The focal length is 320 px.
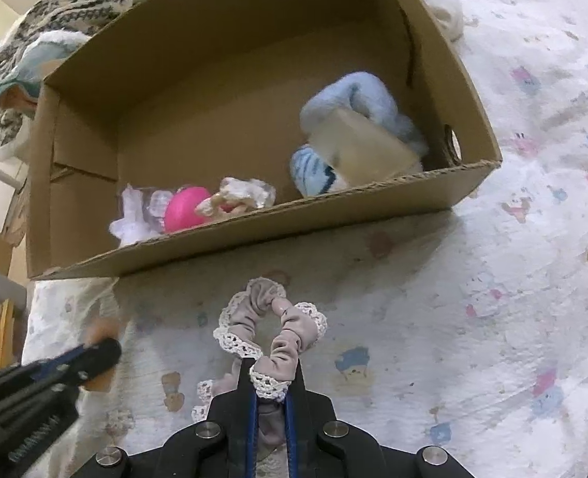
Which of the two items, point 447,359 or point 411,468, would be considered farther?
point 447,359

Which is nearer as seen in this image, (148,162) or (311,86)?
(311,86)

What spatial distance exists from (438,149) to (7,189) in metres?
3.07

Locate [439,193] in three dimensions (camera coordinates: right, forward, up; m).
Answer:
(0.068, 0.138, 0.023)

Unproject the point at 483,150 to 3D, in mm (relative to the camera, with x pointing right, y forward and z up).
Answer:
(76, 110, 38)

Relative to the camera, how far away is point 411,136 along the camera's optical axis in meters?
0.18

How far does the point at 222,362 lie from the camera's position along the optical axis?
7.19 inches

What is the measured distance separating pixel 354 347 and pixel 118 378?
7.08 inches

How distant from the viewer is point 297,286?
19.0 cm

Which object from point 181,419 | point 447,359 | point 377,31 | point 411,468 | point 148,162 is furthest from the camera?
point 148,162

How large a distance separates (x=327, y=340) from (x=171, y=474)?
0.12 meters

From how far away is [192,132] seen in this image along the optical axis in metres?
0.25

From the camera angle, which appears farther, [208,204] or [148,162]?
[148,162]

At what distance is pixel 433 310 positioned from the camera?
0.488ft

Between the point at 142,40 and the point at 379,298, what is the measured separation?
0.838 feet

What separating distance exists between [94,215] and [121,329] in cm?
10.4

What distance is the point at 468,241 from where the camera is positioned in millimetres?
157

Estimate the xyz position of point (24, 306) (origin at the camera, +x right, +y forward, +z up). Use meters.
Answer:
(-1.381, 1.174, -0.285)

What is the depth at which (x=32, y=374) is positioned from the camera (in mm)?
132

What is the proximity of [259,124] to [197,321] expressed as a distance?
0.15 meters

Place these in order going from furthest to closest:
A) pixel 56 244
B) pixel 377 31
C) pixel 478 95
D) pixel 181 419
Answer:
pixel 377 31, pixel 56 244, pixel 181 419, pixel 478 95

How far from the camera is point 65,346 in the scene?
243 millimetres

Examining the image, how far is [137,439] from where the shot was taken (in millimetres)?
173
